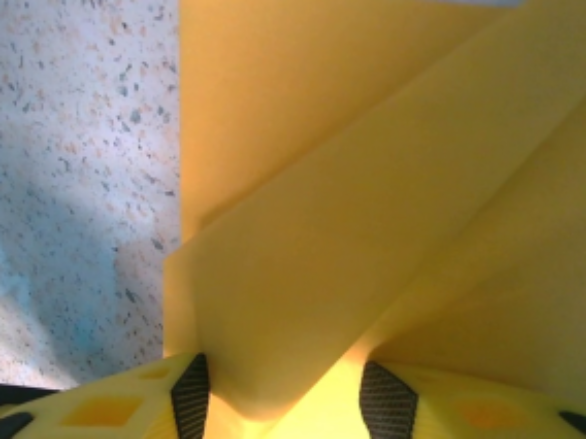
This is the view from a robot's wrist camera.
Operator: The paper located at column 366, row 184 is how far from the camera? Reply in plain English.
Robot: 7.0 centimetres from the camera.
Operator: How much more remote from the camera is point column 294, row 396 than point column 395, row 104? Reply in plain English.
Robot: by 2.8 centimetres
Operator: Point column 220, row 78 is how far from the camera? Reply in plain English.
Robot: It's 8.3 centimetres away.
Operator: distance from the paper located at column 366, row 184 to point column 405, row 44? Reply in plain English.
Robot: approx 2.3 centimetres
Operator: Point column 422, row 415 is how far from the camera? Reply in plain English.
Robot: I'd estimate 6.5 centimetres.
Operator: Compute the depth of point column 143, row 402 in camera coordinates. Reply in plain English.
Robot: It's roughly 6.6 centimetres from the lens.
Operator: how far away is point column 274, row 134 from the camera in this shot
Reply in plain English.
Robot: It's 7.9 centimetres away.
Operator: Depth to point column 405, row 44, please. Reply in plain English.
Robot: Roughly 6.3 centimetres.
